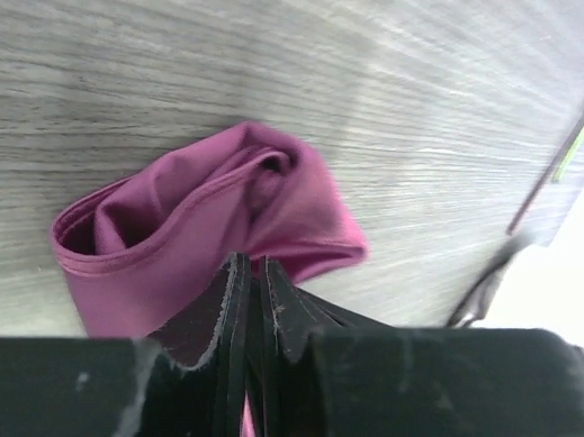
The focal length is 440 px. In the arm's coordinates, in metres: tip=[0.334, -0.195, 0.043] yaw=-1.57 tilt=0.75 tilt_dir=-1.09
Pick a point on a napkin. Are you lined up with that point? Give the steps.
Napkin: pixel (206, 218)
Where the gripper would land if lowered vertically: (229, 245)
Error right in the picture ≈ -0.008 m
Error up in the picture ≈ 0.013 m
Picture right, in the arm's axes = (cos(yaw), sin(yaw)) = (cos(-1.57), sin(-1.57)) = (0.001, -1.000)
Picture up, in the arm's axes = (-sin(yaw), cos(yaw)) = (1.000, 0.001)
Move = error right · picture right + error up · picture up = -0.008 · (0.001, -1.000) + 0.013 · (1.000, 0.001) = (0.013, 0.008) m
New position = tip + move = (0.334, -0.195) + (0.013, 0.008) = (0.347, -0.187) m
Distance to move = √(0.013² + 0.008²) = 0.015 m
Lined up (within 0.02 m)? 0.015 < 0.02, so yes
